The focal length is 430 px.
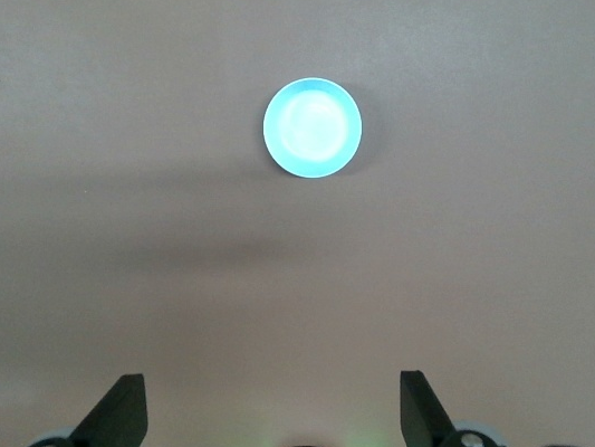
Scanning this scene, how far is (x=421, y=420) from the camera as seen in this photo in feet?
0.394

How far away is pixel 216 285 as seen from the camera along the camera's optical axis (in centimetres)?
63.1

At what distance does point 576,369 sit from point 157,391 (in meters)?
0.640

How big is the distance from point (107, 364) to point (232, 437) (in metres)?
0.232

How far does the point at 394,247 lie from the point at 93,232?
0.430 metres

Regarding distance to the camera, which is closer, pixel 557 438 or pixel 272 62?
pixel 272 62

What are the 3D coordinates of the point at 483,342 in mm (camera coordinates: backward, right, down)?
(-627, 273, 174)

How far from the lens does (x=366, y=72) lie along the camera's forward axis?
53.8cm

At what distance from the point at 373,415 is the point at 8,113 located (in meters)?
0.687

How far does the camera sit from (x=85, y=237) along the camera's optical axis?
625 mm

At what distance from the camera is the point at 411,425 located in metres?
0.134

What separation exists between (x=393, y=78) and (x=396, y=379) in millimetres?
435

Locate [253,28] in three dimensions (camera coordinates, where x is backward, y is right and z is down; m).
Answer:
(-0.533, -0.054, -0.242)

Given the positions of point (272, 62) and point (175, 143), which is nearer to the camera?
point (272, 62)

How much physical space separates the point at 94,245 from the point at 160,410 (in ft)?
0.951

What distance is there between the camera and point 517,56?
20.47 inches

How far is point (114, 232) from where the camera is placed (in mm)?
620

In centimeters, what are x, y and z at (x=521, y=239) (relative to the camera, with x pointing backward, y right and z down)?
(-58.2, 30.6, 2.2)

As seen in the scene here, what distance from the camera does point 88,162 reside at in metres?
0.595

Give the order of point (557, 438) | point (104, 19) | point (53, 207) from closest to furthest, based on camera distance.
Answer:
point (104, 19), point (53, 207), point (557, 438)

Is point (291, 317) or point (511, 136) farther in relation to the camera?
point (291, 317)

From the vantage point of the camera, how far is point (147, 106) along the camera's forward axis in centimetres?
56.8

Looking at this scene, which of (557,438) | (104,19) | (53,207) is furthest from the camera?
(557,438)
